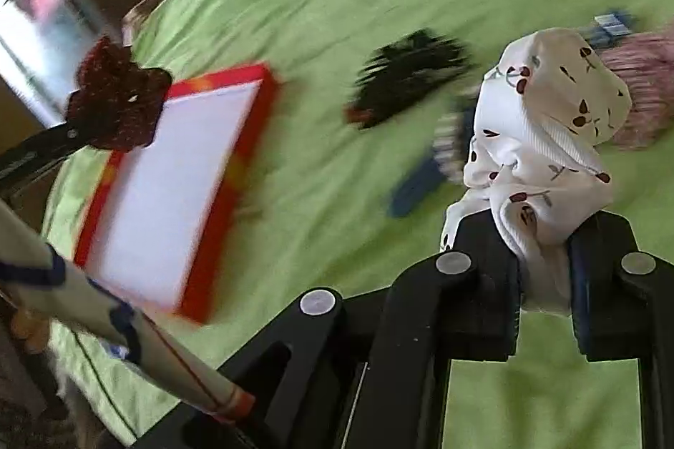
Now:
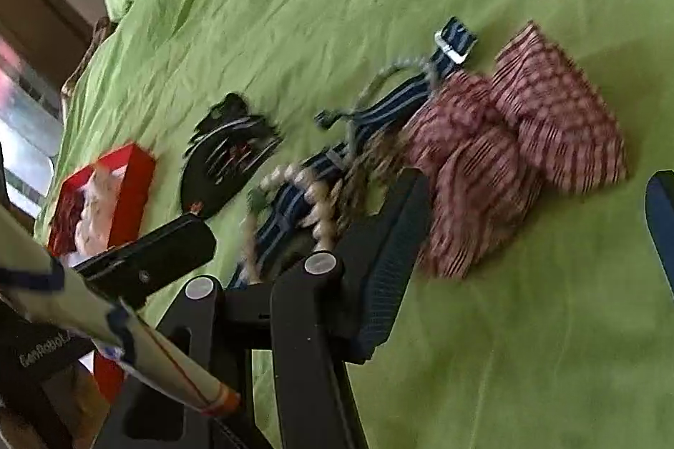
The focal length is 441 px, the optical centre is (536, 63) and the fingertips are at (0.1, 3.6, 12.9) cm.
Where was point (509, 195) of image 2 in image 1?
[672, 100]
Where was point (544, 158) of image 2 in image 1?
out of view
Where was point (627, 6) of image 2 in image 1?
out of view
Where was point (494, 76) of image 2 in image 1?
[664, 37]
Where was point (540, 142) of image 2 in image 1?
out of view
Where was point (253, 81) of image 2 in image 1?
[420, 28]
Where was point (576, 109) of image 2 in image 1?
out of view
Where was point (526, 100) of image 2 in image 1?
out of view
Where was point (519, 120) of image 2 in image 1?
out of view
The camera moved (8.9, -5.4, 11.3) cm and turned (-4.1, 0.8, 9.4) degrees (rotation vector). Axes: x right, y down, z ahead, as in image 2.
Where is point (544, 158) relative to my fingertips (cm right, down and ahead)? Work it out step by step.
In image 1: out of view, so can't triangulate
Depth by eye ≈ 14.1 cm
Right of the camera = (x − centre x) × depth ÷ focal length = (544 − 536) × 14.1 ÷ 441 = 0.3 cm
Down from the camera = (y − centre y) × depth ÷ focal length = (158 − 63) × 14.1 ÷ 441 = 3.0 cm
Offset = (right, down, depth) − fingertips = (0.3, 3.0, 14.1) − (0.1, 3.6, 12.9) = (0.2, -0.6, 1.2) cm
Between the fingers? maybe
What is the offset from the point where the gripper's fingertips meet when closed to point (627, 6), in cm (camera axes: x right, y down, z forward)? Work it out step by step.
In image 1: out of view, so can't triangulate
Depth by eye ≈ 19.2 cm
Right of the camera = (x − centre x) × depth ÷ focal length = (627 − 536) × 19.2 ÷ 441 = 4.0 cm
Down from the camera = (y − centre y) × depth ÷ focal length = (6 − 63) × 19.2 ÷ 441 = -2.5 cm
Offset = (right, down, depth) − fingertips = (4.0, -2.5, 19.2) − (0.1, 3.6, 12.9) = (3.9, -6.1, 6.3) cm
Between the fingers? no
